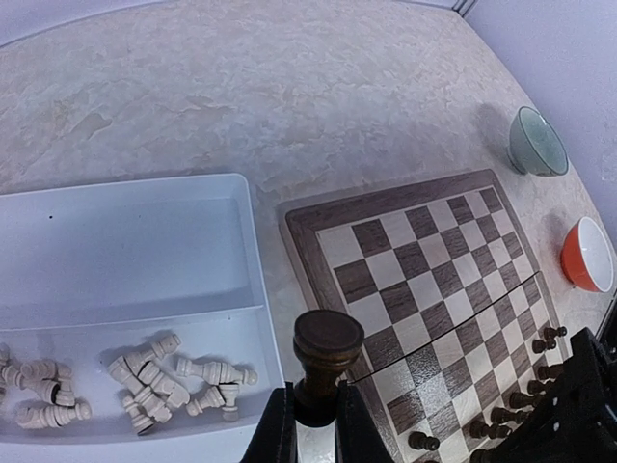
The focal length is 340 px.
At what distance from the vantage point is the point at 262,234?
0.29 metres

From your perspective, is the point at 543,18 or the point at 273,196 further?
the point at 543,18

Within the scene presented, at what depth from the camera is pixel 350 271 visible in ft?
0.89

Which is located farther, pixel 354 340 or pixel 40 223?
pixel 40 223

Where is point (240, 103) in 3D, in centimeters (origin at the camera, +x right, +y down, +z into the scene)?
(-7.1, -13.3, 33.1)

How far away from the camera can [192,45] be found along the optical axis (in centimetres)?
34.3

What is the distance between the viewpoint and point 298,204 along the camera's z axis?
1.010ft

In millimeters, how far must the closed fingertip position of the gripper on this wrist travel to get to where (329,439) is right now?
185

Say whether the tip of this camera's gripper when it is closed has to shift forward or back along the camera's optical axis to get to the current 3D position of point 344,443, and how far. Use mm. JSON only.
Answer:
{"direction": "back", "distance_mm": 28}

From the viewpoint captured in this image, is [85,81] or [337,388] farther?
[85,81]

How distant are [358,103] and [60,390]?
1.349ft

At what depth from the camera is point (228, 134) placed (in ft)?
1.03

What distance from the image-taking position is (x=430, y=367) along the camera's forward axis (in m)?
0.26

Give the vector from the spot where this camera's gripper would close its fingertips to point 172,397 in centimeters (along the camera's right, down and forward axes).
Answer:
(-9.7, 6.4, 11.0)

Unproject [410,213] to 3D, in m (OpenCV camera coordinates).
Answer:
(0.096, -0.018, 0.315)

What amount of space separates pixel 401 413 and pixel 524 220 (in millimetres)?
333

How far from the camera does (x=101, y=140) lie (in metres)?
0.27

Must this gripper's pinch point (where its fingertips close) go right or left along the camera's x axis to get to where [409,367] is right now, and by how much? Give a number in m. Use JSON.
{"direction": "right", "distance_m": 0.080}

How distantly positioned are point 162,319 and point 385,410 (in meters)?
0.18

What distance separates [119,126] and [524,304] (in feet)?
1.52

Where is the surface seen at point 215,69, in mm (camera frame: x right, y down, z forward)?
(-104, -179, 338)

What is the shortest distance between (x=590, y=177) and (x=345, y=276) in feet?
2.32

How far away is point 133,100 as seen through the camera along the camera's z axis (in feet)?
0.96

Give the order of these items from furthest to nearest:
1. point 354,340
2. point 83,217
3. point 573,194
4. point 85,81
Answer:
point 573,194 > point 85,81 > point 83,217 > point 354,340

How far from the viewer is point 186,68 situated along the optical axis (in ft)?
1.07

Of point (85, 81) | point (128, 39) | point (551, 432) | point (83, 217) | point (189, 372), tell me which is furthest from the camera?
point (128, 39)

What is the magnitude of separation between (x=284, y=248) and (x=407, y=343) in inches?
5.13
